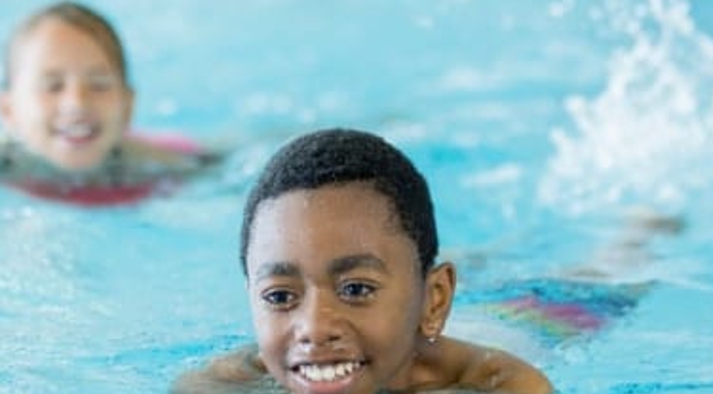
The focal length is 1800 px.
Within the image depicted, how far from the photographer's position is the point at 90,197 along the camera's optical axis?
535 centimetres

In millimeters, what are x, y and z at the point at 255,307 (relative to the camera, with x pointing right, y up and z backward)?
(-183, -200, -3277)

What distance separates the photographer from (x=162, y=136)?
5.91 m

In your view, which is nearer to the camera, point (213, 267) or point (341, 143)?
point (341, 143)

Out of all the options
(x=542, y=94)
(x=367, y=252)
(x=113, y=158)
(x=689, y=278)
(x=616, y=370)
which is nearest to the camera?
(x=367, y=252)

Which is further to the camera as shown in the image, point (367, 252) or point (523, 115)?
point (523, 115)

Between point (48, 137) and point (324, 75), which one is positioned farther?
point (324, 75)

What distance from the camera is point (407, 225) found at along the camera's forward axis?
3.31 metres

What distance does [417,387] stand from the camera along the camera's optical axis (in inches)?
139

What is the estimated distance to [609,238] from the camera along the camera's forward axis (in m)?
5.00

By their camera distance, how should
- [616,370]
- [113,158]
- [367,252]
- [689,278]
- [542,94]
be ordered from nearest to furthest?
[367,252], [616,370], [689,278], [113,158], [542,94]

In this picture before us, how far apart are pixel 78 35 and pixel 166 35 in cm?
261

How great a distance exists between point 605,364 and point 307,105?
2.97m

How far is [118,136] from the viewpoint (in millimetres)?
5447

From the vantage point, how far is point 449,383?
356cm

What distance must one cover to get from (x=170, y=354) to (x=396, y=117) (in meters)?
2.54

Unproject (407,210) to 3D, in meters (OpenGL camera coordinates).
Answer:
(0.09, -0.02, -3.31)

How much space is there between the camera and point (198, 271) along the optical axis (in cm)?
478

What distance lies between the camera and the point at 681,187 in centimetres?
556

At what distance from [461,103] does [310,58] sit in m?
1.00

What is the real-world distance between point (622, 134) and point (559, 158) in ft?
1.17

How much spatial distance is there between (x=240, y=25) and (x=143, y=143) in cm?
237

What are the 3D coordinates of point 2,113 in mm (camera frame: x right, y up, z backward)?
(-1057, 250, -5387)
